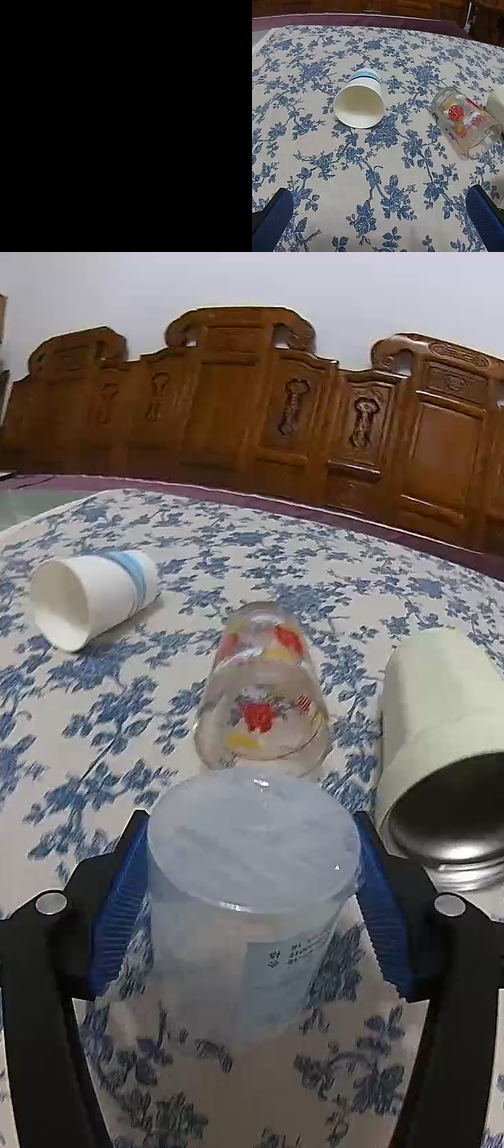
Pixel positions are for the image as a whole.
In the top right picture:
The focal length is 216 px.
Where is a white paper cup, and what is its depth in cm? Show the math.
Location: (360, 102)
Opposite edges: (333, 103), (381, 96)
Span in pixels = sqrt((381 - 333)^2 + (103 - 96)^2) = 49 px
Physical span: about 6.8 cm
Distance = focal length * physical span / span in pixels = 216 * 6.8 / 49 = 30.0 cm
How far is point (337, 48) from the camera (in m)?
0.504
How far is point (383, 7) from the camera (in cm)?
115.0
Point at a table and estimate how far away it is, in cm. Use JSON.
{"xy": [311, 170], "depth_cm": 25.2}
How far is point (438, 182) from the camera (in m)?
0.259
